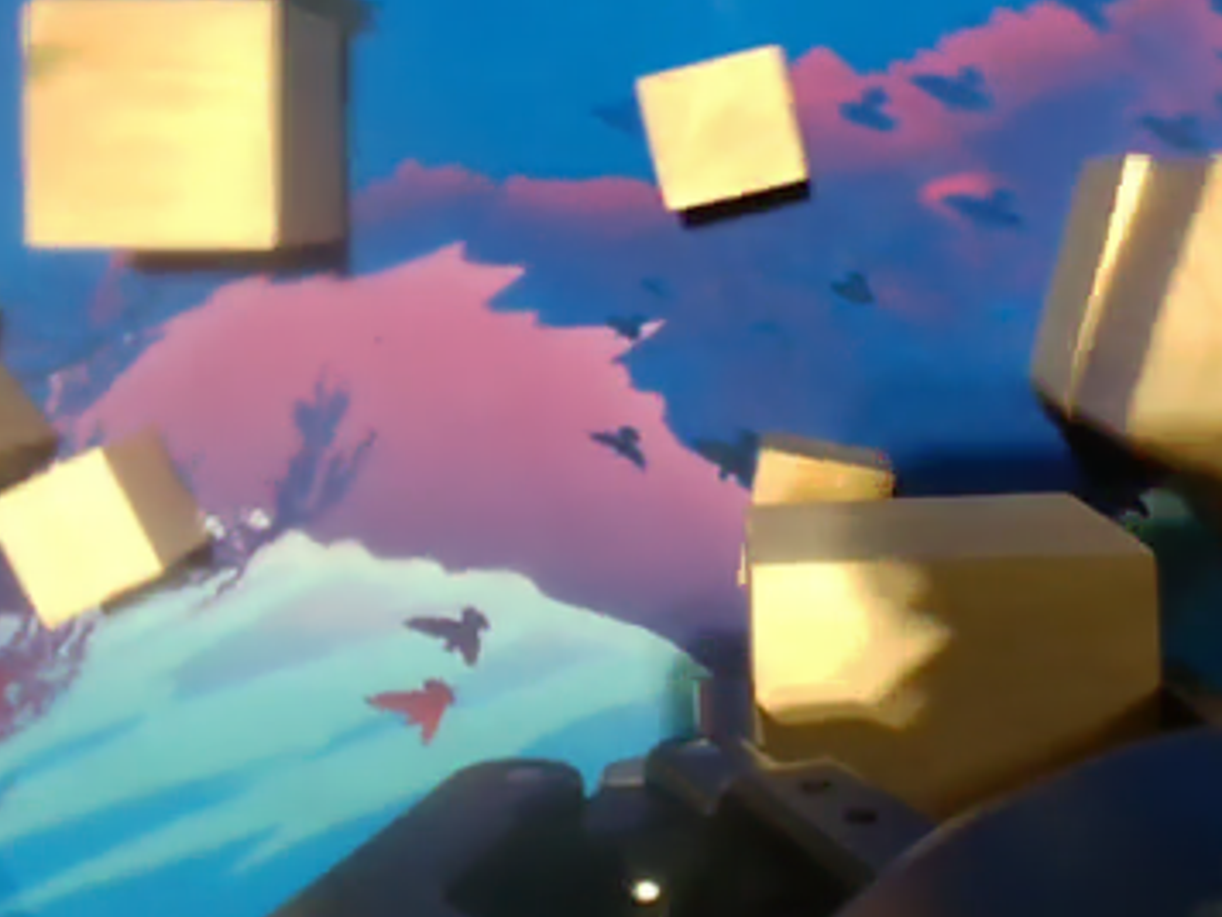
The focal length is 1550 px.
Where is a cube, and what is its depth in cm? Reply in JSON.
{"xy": [183, 84], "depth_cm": 30.9}
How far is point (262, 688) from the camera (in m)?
0.370
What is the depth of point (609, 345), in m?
0.359
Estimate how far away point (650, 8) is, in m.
0.350
